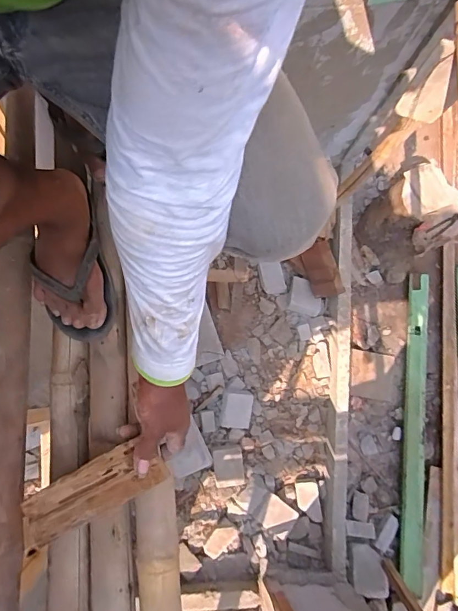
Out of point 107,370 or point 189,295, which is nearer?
point 189,295

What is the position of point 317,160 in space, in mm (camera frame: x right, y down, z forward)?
(76, -130, 392)

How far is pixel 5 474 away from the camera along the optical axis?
0.594 m

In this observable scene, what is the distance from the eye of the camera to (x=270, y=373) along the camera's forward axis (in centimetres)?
295.0

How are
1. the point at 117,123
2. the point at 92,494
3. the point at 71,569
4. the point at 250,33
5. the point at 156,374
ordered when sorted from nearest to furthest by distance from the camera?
the point at 250,33, the point at 117,123, the point at 156,374, the point at 92,494, the point at 71,569

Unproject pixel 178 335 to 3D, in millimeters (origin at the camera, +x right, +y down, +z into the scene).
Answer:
(-52, 28, 432)

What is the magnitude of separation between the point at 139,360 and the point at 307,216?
8.87 inches

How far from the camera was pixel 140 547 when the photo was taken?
58.8cm

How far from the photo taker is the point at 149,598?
574mm

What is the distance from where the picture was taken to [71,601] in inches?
22.11

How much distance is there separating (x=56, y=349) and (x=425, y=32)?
2362 millimetres

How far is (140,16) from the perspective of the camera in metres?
0.210

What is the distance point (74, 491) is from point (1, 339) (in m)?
0.239

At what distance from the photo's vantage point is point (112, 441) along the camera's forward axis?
594 millimetres

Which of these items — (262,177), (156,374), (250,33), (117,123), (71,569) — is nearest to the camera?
(250,33)

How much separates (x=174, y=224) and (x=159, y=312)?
0.336 feet

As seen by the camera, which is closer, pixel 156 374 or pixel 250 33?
pixel 250 33

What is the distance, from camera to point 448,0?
2.014 metres

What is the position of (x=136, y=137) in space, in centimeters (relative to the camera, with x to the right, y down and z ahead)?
(-6.2, -11.1, 27.3)

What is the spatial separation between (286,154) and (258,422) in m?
2.661

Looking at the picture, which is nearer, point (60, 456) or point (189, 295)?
point (189, 295)

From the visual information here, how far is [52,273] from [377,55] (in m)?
2.300

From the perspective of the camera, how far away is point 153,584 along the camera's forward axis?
0.577 m
